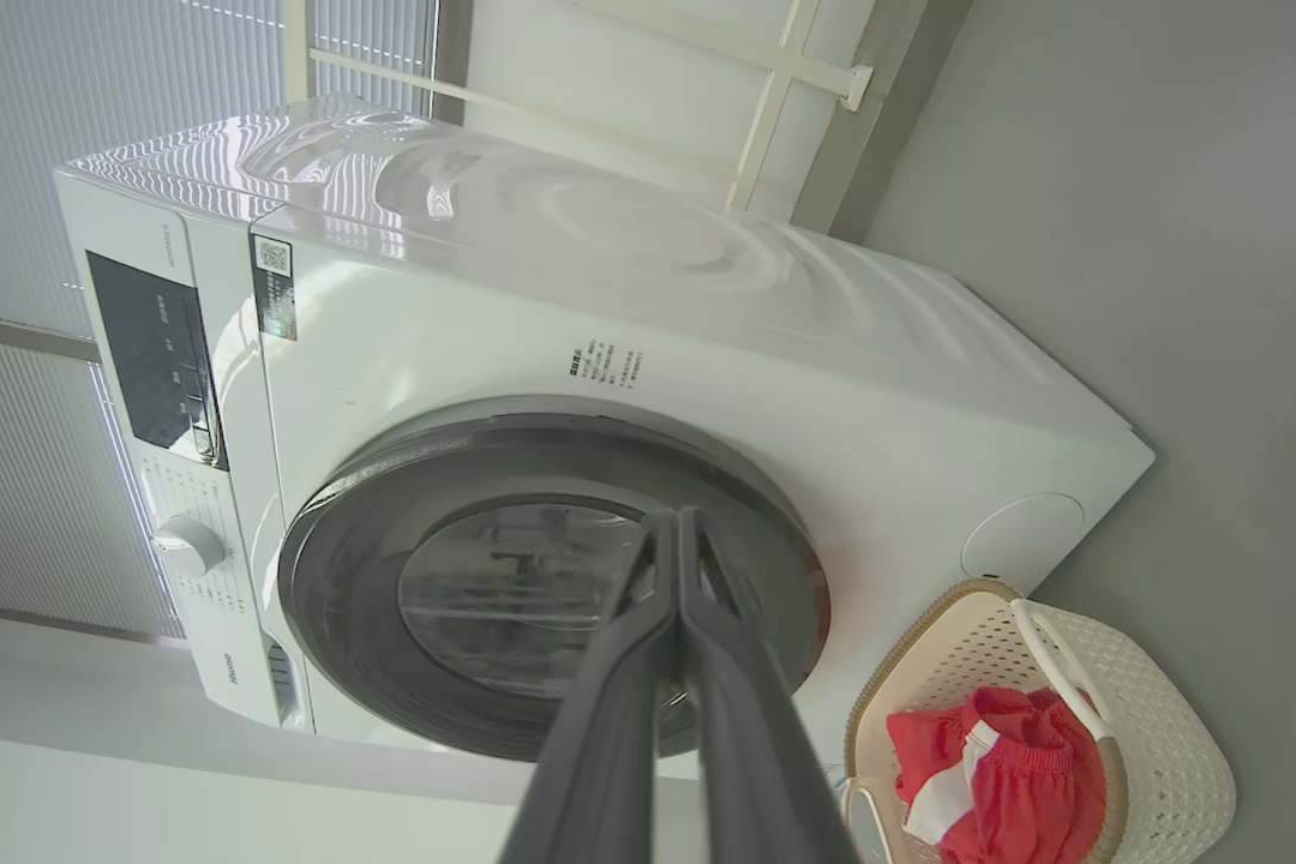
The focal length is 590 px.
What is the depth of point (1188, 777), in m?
0.323
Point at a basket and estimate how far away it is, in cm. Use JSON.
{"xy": [977, 646], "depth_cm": 50.9}
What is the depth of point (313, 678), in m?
0.588
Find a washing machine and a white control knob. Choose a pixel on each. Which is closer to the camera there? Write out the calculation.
Washing machine: pixel (465, 352), depth ≈ 38.4 cm
White control knob: pixel (187, 544), depth ≈ 48.0 cm
Compare the depths: 38.4 < 48.0
Closer: washing machine
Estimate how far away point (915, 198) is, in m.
0.913
